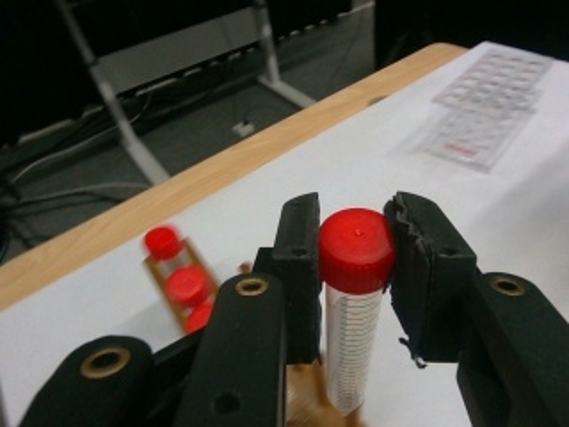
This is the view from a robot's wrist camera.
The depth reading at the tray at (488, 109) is three hundred eighty-six millimetres.
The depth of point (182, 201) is four hundred ninety-seven millimetres.
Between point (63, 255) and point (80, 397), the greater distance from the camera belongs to point (63, 255).
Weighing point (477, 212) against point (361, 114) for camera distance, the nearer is point (477, 212).
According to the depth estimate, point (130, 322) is three hundred fifty-four millimetres from the camera.
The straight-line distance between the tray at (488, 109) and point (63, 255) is four hundred ninety-four millimetres.
